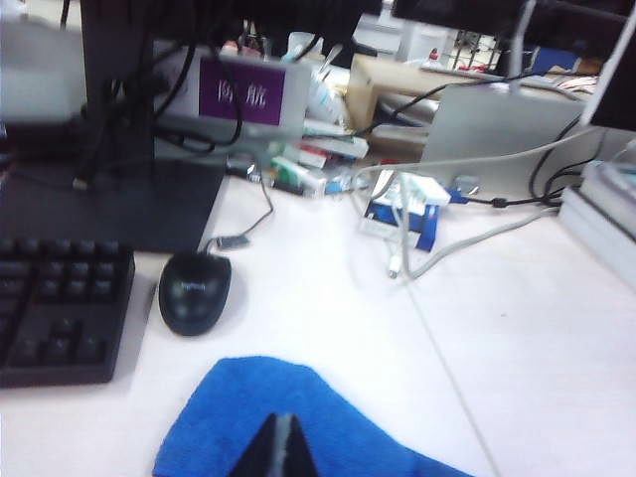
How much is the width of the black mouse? 5.8 centimeters
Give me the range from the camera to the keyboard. 36.5 centimeters
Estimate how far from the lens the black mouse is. 40.6 centimeters
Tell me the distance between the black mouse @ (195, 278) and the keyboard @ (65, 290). 10.1 centimeters
